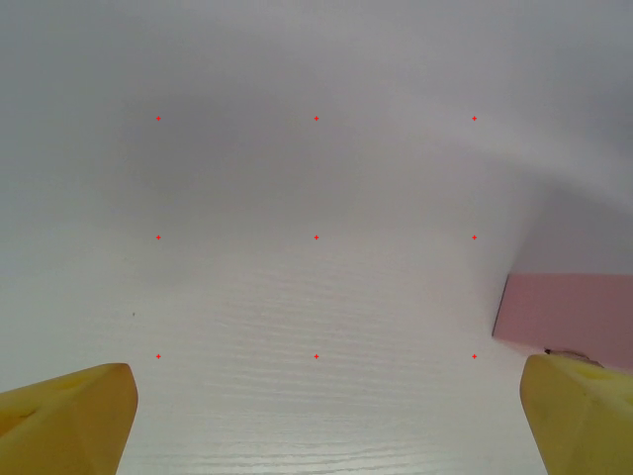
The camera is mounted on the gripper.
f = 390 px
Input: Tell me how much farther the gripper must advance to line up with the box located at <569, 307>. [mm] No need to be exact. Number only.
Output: 92
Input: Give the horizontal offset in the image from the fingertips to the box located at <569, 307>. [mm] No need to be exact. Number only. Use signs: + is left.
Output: -125
